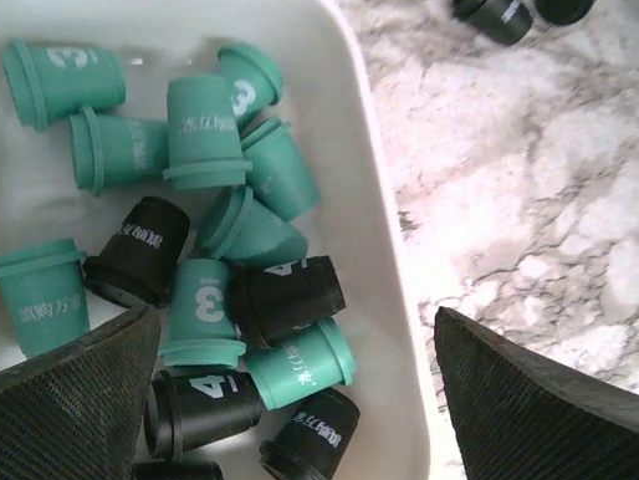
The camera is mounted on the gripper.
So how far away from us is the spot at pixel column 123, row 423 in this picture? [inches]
I'd estimate 4.6 in.
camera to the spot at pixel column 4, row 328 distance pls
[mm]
I'd say 177 mm.
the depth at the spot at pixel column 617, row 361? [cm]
30.8 cm.
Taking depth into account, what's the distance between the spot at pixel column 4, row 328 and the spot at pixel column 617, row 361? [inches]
approx 13.2 in
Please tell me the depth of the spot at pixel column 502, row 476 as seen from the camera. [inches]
3.9 in, roughly.
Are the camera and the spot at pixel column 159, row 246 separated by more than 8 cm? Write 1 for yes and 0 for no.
1
